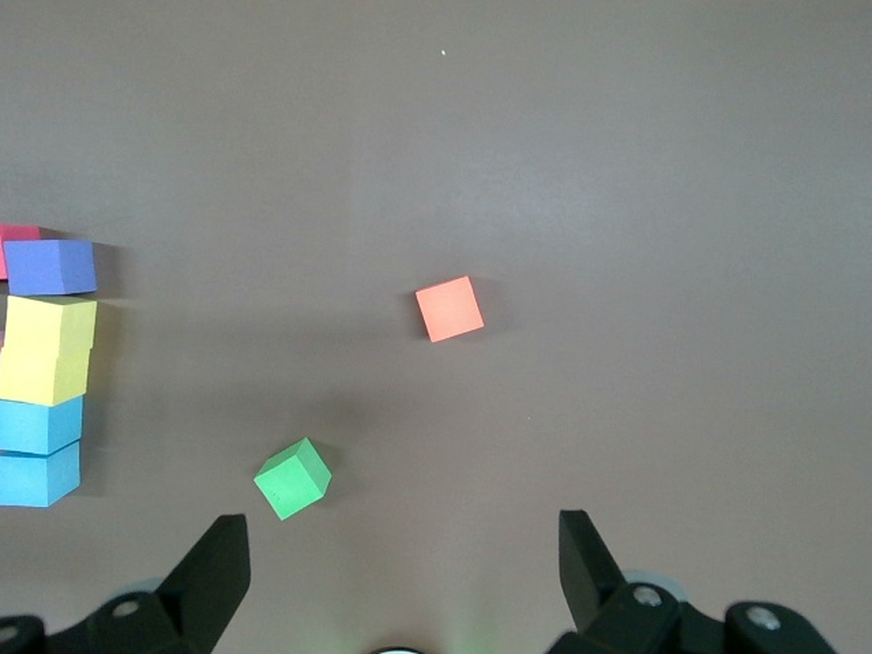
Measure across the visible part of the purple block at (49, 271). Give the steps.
Real size ~ 6.0 cm
Opposite edges: (49, 240), (49, 294)
Apparent size = 294 - 240 = 54 px
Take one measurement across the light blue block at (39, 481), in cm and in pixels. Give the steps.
Real size ~ 6.1 cm
Opposite edges: (38, 456), (40, 506)
Apparent size = sqrt((40 - 38)**2 + (506 - 456)**2) = 50 px
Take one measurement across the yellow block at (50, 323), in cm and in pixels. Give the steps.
Real size ~ 6.6 cm
Opposite edges: (48, 356), (52, 297)
Apparent size = sqrt((52 - 48)**2 + (356 - 297)**2) = 59 px
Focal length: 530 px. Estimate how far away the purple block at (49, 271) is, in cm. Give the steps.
Depth = focal length * real size / apparent size = 530 * 6.0 / 54 = 58.9 cm
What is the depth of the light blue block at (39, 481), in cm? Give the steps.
Depth = focal length * real size / apparent size = 530 * 6.1 / 50 = 64.7 cm
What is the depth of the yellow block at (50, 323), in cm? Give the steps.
Depth = focal length * real size / apparent size = 530 * 6.6 / 59 = 59.3 cm
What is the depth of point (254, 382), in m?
0.661
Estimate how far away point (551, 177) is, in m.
0.632
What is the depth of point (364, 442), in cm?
67.6
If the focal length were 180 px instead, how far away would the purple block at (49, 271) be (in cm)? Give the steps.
Depth = focal length * real size / apparent size = 180 * 6.0 / 54 = 20.0 cm
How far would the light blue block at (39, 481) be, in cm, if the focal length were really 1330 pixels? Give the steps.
Depth = focal length * real size / apparent size = 1330 * 6.1 / 50 = 162.3 cm
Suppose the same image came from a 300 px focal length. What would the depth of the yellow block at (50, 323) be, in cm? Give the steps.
Depth = focal length * real size / apparent size = 300 * 6.6 / 59 = 33.6 cm
